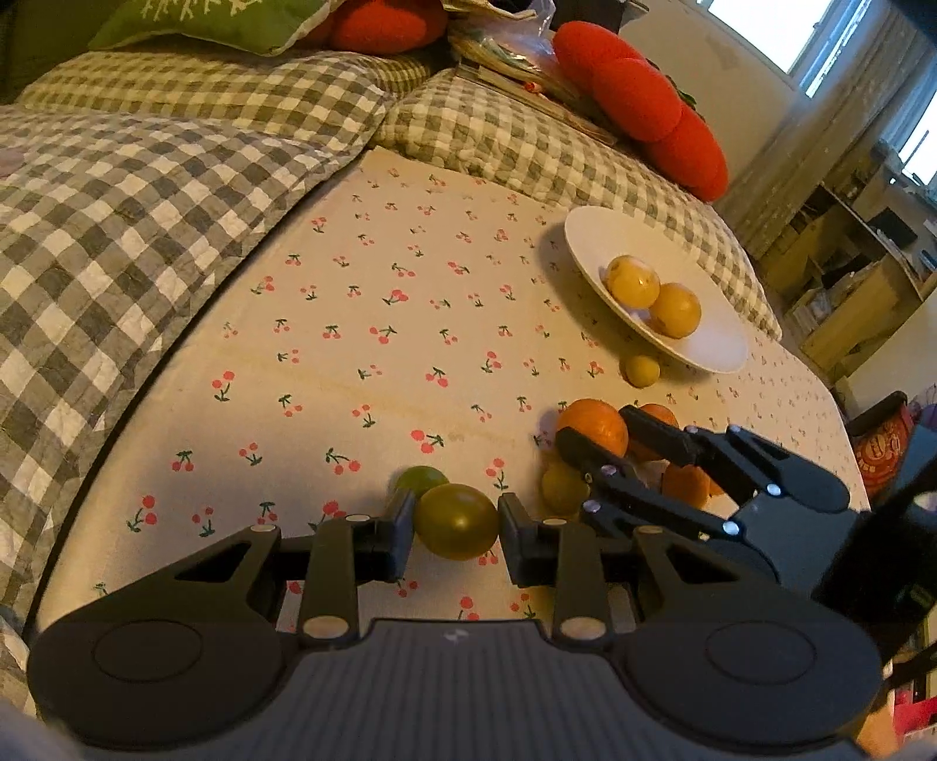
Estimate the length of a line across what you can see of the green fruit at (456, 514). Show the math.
Real size ~ 2.7 cm
Opposite edges: (454, 560), (458, 483)
Apparent size = sqrt((458 - 454)**2 + (560 - 483)**2) = 77 px
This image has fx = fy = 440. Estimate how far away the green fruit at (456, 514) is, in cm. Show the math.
Distance from the camera = focal length * real size / apparent size = 440 * 2.7 / 77 = 15.4 cm
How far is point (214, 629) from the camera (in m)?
0.052
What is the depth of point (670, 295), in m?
0.334
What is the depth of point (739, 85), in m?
1.476
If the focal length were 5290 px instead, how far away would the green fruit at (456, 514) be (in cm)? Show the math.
Distance from the camera = focal length * real size / apparent size = 5290 * 2.7 / 77 = 185.5 cm
